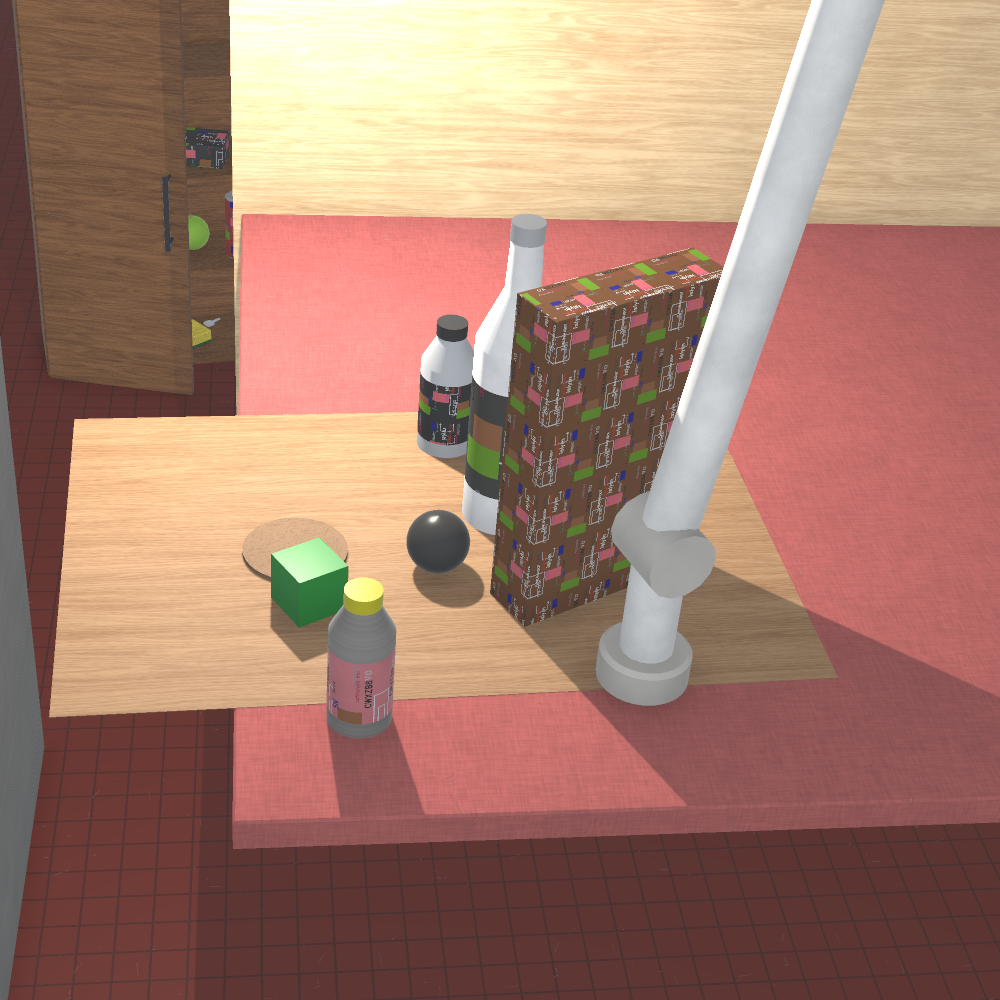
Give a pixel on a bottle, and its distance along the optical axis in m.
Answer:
(445, 390), 1.618 m

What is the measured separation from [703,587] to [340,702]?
381 millimetres

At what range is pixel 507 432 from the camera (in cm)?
138.9

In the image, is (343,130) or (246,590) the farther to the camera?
(343,130)

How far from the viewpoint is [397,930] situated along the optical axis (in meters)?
2.320

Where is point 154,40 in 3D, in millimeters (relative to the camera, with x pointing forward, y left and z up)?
(2989, 612, 814)

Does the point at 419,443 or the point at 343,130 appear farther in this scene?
the point at 343,130

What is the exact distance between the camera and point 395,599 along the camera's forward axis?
1.474 meters

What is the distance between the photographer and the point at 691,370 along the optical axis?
1253 mm

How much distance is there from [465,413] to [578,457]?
0.283m

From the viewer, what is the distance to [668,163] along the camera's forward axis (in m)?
2.102

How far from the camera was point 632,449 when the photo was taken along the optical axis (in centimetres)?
141.4

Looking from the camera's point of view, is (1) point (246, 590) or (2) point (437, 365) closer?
(1) point (246, 590)

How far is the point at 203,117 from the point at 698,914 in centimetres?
189.9

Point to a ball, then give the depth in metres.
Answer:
[438, 541], 1.472 metres

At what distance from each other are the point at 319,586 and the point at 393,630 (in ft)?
0.485

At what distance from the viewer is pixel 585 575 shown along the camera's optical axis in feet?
4.811

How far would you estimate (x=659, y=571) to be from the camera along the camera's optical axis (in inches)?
51.20

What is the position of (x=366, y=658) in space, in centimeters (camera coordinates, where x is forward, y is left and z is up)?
(128.0, 10.1, -12.0)
